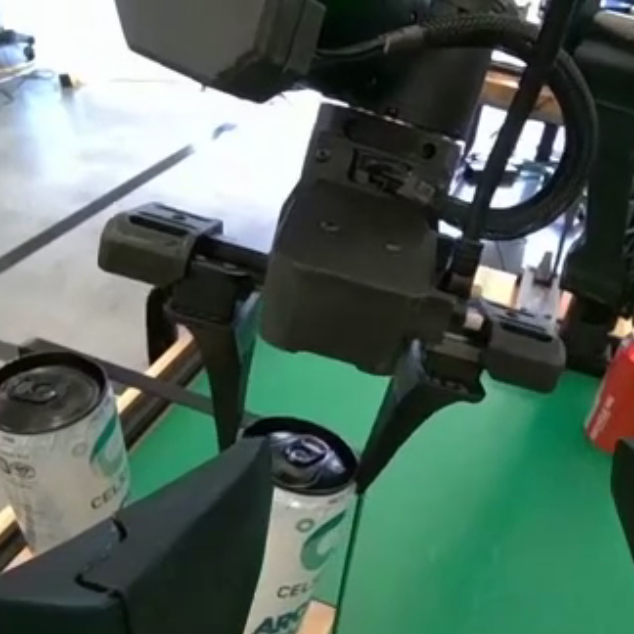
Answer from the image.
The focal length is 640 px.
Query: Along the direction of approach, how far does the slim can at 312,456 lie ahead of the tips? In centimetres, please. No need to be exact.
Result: 15
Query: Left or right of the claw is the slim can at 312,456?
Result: left
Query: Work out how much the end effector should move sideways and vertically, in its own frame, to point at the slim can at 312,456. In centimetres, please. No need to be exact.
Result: left by 4 / down by 8
